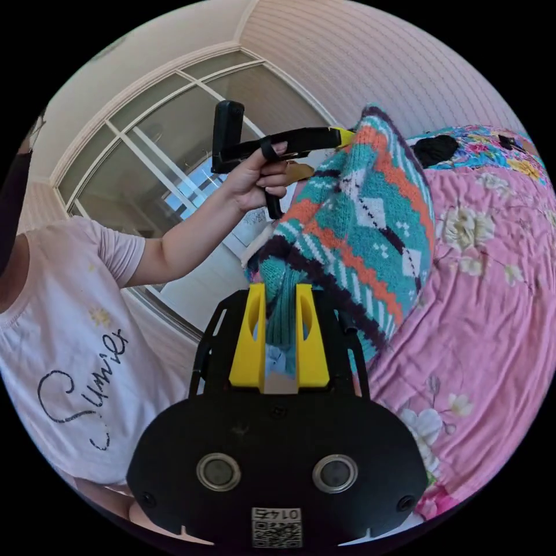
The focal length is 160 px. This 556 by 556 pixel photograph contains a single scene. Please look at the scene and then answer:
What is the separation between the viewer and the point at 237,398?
4.7cm

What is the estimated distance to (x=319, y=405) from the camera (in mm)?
45
